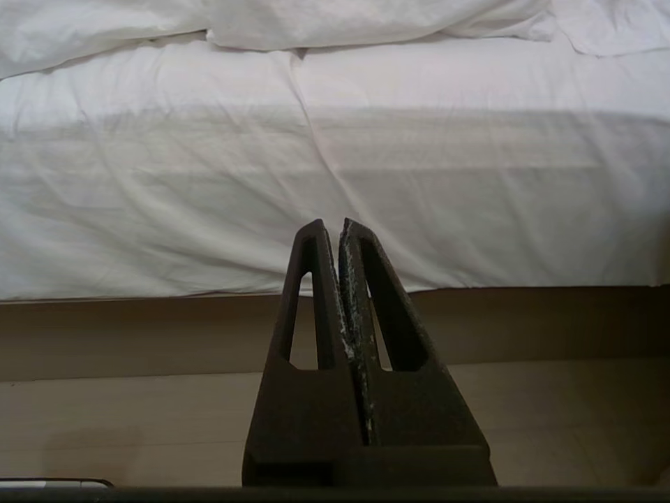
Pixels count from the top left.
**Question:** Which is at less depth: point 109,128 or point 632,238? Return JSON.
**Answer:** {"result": "point 109,128"}

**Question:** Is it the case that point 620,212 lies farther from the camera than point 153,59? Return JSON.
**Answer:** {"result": true}

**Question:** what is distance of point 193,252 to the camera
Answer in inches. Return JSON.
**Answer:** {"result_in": 19.9}

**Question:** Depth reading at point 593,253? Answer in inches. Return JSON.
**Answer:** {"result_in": 21.8}

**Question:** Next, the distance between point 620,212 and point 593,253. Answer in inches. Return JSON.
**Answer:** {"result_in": 2.3}

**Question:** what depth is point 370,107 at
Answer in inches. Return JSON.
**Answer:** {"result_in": 17.2}

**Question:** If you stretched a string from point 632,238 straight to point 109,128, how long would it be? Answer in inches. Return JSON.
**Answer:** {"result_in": 23.2}

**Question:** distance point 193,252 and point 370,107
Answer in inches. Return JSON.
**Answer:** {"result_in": 9.8}

